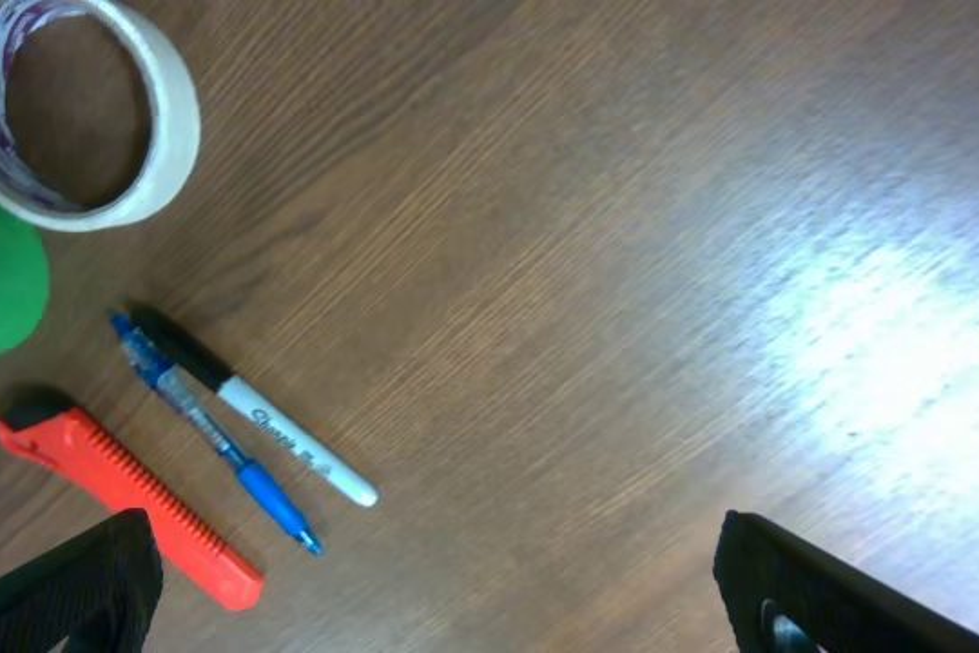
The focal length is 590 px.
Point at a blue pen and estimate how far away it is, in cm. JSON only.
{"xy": [151, 363], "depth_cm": 26.1}
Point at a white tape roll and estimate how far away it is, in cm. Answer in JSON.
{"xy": [6, 29], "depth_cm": 22.5}
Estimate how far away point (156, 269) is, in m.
0.258
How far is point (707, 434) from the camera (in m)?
0.262
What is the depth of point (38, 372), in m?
0.274
